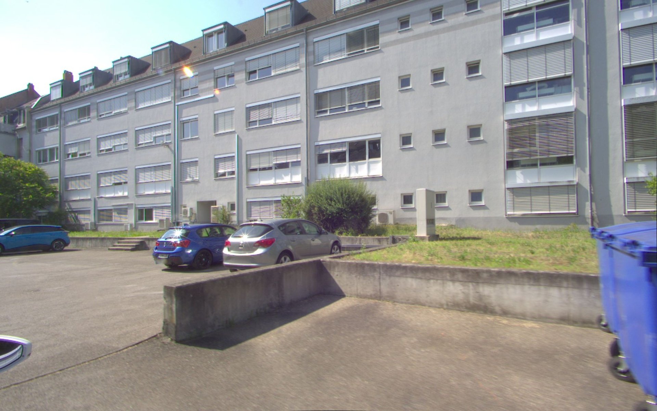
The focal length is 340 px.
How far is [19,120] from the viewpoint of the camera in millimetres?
37118

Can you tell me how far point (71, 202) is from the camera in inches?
1255

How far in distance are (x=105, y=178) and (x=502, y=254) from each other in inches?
1290

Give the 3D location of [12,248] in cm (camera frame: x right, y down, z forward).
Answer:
(-1664, 184, 1768)

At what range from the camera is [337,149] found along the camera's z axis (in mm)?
19750

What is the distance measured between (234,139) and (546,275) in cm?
2161

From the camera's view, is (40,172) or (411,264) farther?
(40,172)

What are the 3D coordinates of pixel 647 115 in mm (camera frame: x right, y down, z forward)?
(12913, -3760, 13604)

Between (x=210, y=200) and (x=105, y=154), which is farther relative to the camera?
(x=105, y=154)

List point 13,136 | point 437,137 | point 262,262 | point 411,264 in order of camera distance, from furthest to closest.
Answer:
point 13,136 → point 437,137 → point 262,262 → point 411,264

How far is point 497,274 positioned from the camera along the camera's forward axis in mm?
4914

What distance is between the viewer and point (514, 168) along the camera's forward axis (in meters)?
15.8

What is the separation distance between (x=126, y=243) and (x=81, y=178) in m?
17.9

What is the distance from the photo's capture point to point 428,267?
5.40 metres

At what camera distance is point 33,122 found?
35.0 m

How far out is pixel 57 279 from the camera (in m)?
9.31

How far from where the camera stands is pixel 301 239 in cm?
931

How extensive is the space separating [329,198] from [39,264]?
37.6ft

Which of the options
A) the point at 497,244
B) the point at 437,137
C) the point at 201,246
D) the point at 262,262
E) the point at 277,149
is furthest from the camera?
the point at 277,149

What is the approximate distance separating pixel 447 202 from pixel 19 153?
43.7 m

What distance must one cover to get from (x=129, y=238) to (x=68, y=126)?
21.1 metres

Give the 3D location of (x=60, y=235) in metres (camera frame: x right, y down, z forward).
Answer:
(-15.47, 1.33, 19.34)
